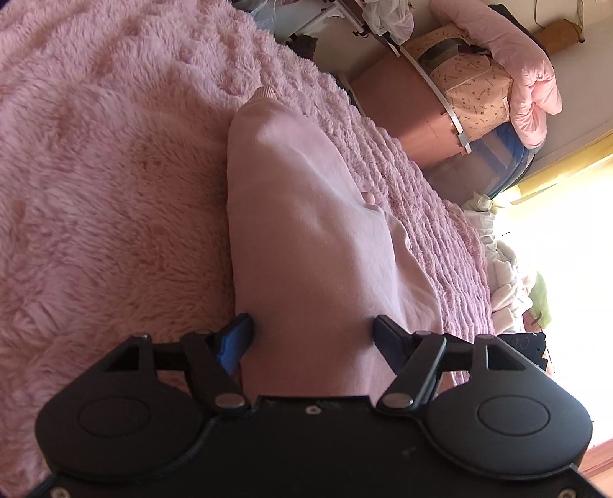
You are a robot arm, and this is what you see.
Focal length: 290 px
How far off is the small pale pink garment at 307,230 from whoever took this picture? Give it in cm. The scene depth at the small pale pink garment at 307,230 is 14.3 cm.
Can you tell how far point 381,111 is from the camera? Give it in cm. The distance from the camera to point 381,111 comes out to 118.1 cm.
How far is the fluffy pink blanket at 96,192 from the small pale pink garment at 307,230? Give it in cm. The distance of the fluffy pink blanket at 96,192 from the small pale pink garment at 307,230 is about 11.1 cm.
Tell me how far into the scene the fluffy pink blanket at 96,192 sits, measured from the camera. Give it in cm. Looking through the camera, the fluffy pink blanket at 96,192 is about 10.7 cm away.
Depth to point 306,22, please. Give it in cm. The distance from the camera to point 306,22 is 98.9 cm.
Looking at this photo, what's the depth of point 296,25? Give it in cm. Seen from the camera, point 296,25 lies at a depth of 100.6 cm.
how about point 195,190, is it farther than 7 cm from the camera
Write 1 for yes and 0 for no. 1
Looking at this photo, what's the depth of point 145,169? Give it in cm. From where the picture was taken, point 145,169 is about 13.7 cm away.
